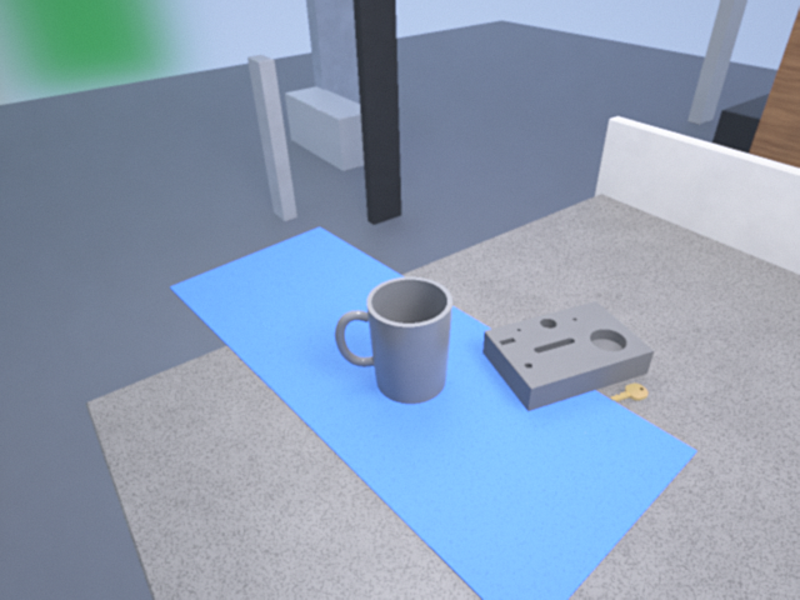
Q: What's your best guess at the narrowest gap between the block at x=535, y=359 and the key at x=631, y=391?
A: About 0.008 m.
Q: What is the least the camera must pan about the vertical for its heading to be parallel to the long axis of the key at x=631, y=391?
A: About 72°.
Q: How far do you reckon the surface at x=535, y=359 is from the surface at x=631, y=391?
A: About 0.098 m.
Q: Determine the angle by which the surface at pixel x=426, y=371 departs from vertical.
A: About 3°.
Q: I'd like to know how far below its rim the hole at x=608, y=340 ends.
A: About 0.013 m.
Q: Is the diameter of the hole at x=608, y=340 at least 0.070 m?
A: No.
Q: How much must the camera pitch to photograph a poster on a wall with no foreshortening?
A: About 35°.
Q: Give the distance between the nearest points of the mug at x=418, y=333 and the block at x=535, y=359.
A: About 0.048 m.
